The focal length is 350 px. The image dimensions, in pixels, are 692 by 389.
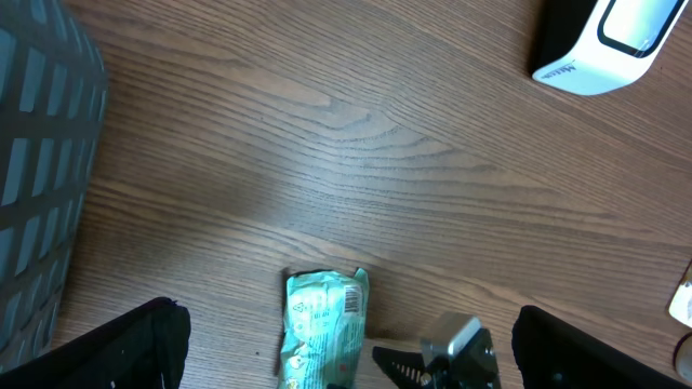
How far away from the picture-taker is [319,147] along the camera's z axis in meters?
0.309

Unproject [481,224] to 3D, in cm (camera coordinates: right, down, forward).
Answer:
(14.0, 3.0, 36.7)

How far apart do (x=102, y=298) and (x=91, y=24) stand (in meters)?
0.208

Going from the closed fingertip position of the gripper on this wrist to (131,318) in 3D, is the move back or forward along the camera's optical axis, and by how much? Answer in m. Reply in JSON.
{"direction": "back", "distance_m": 0.017}

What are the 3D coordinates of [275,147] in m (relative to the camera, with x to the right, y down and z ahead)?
(-0.061, -0.041, 0.299)

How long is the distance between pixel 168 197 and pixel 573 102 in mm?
417

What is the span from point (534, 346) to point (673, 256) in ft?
1.752

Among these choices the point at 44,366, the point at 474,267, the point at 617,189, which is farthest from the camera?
the point at 617,189

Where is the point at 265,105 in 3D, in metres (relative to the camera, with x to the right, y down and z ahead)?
(-0.068, -0.075, 0.292)

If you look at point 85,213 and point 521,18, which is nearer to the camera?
point 85,213

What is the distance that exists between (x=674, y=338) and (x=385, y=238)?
46.1cm

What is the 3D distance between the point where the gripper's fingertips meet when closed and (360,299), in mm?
228

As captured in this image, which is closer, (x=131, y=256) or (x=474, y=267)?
(x=131, y=256)

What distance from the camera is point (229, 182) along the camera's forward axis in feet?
0.958

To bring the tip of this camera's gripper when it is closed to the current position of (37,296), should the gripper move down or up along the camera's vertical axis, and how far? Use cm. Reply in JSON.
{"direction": "down", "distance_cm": 2.3}

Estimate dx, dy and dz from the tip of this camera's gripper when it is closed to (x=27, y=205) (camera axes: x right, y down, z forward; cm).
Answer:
(-14.0, -2.9, 5.7)

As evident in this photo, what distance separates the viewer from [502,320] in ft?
1.282

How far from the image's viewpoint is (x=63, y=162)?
184 millimetres

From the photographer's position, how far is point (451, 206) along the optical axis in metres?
0.354

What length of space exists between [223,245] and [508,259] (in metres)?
0.296

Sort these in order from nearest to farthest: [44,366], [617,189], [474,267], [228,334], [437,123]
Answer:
[44,366], [228,334], [437,123], [474,267], [617,189]

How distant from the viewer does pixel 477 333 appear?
22.8cm

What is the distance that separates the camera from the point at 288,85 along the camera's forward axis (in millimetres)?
296

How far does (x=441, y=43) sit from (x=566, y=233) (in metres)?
0.258

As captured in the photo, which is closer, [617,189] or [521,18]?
[521,18]

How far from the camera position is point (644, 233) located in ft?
1.436

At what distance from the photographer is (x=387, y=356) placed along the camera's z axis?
313mm
